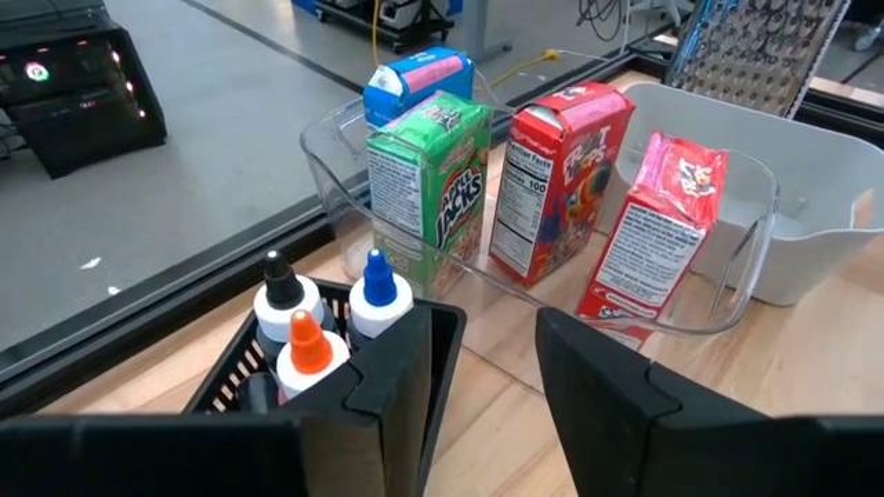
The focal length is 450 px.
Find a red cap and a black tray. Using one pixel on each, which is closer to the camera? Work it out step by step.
Red cap: at (311, 347), depth ≈ 16.0 cm
Black tray: at (241, 361), depth ≈ 22.5 cm
Compare the depths: 16.0 < 22.5
Closer: red cap
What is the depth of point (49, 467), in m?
0.035
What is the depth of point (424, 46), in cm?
308.2
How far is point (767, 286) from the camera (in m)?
0.317
